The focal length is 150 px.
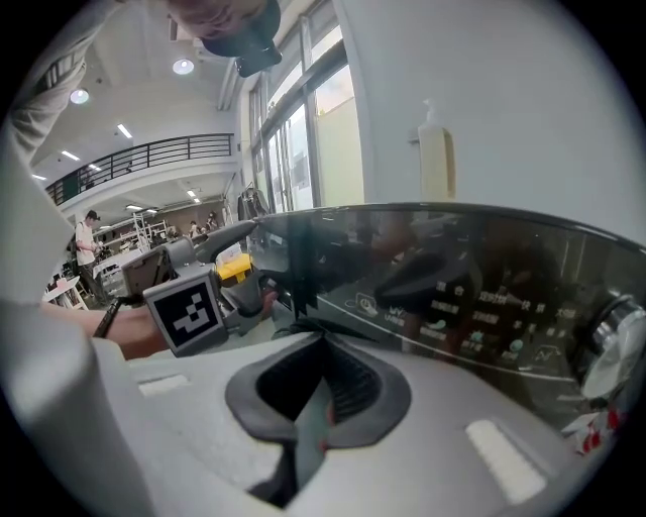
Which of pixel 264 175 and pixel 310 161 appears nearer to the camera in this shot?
pixel 310 161

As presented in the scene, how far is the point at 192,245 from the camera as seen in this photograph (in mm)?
131

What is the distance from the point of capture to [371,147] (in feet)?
2.678

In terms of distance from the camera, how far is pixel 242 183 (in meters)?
3.534

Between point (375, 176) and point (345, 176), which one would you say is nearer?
point (375, 176)

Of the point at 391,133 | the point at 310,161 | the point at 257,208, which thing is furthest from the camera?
the point at 257,208

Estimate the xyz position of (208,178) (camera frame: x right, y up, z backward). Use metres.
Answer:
(-3.757, 2.513, -3.901)

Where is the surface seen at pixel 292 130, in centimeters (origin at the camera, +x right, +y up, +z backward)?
(-49.1, 188.2, -188.7)

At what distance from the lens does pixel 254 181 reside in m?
3.465

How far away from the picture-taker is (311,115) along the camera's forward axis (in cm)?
144.5

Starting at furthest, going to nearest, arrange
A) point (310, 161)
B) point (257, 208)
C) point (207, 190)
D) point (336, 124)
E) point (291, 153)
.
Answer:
point (207, 190) → point (257, 208) → point (291, 153) → point (310, 161) → point (336, 124)

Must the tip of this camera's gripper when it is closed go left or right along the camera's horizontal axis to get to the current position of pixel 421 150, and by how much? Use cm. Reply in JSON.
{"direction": "right", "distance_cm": 25.0}

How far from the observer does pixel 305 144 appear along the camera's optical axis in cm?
173.8

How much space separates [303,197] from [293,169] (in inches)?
19.61

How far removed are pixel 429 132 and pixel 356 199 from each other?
1171mm

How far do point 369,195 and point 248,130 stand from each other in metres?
4.118

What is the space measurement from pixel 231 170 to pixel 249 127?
1.388m

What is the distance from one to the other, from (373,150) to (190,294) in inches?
42.46

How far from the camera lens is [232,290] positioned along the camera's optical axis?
0.601ft

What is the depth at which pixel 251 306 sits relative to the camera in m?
0.162

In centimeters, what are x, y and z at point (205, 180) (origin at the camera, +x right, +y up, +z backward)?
(-398.2, 252.8, -400.6)

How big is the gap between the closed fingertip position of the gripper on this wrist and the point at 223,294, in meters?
0.131

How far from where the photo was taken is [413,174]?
696mm

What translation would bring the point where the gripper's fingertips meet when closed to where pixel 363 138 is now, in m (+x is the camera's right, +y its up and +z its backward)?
(0.257, 0.807, -0.718)

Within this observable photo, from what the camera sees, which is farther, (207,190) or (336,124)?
(207,190)

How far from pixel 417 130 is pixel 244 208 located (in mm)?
3103
